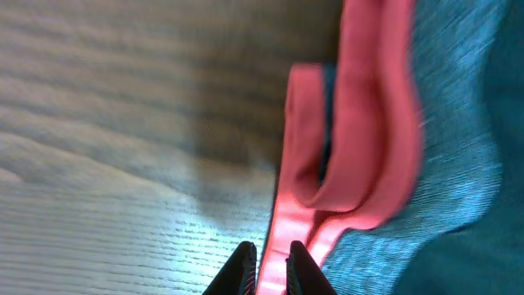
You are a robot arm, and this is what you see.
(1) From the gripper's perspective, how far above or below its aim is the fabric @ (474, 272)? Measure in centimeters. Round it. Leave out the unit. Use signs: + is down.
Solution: +3
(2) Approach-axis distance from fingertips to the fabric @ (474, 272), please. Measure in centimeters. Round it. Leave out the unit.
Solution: 2
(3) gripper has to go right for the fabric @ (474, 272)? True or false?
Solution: True
